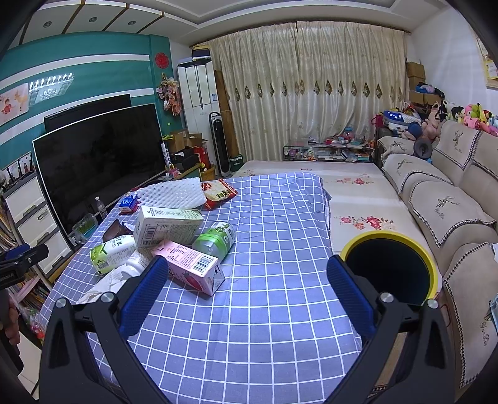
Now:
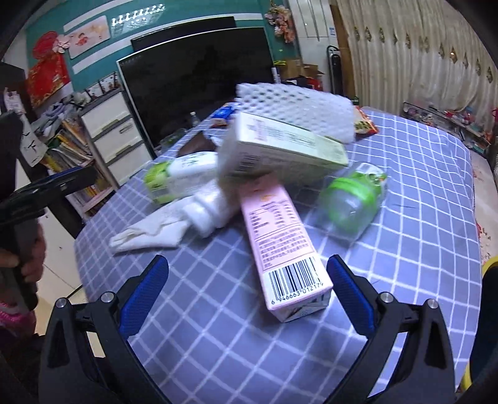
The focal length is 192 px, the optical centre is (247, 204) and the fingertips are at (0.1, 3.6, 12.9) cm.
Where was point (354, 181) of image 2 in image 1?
[209, 233]
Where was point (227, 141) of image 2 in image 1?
[138, 221]
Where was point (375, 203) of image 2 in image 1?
[223, 241]
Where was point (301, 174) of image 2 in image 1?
[179, 234]
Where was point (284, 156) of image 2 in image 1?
[167, 222]
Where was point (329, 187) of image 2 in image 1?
[196, 240]
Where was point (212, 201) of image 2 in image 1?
[138, 262]
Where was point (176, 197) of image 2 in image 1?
[113, 267]
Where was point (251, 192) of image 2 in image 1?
[160, 250]
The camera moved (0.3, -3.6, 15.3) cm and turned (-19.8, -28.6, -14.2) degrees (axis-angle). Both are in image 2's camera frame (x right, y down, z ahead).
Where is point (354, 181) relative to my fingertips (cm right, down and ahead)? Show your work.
Same point in image 1: (209, 233)
Lens distortion: too large to triangulate
Estimated depth ≈ 14.8 cm
Right of the camera ≈ 9.4 cm
Down from the camera ≈ -2.0 cm
From the fingertips = (right, down, depth) - fingertips = (9.4, -2.0, 14.8) - (0.1, 3.6, 12.9) = (9.3, -5.6, 1.9) cm
Would the fingertips close on that exact spot? no
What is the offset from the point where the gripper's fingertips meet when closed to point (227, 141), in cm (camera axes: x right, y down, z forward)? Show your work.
Same point in image 1: (138, 221)
Lens distortion: too large to triangulate
Estimated depth ≈ 15.3 cm
Right of the camera ≈ -1.6 cm
Down from the camera ≈ -5.2 cm
From the fingertips = (right, down, depth) - fingertips = (-1.6, -5.2, 15.3) - (0.1, 3.6, 12.9) = (-1.7, -8.8, 2.4) cm
Would the fingertips close on that exact spot? no
